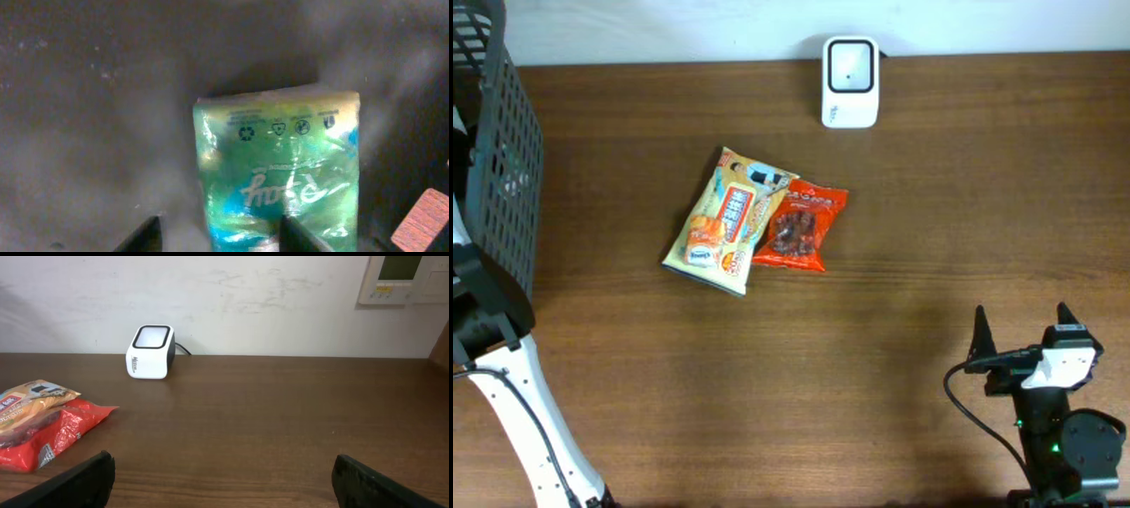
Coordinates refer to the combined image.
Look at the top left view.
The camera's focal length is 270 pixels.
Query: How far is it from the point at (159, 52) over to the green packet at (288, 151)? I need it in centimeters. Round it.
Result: 6
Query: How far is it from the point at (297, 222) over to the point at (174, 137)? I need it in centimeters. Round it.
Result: 5
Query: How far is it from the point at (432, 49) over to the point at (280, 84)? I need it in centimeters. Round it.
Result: 6
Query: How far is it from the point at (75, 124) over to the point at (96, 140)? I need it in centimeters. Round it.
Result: 1
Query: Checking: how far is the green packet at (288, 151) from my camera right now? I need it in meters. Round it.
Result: 0.09
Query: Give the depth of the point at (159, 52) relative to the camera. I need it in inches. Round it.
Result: 4
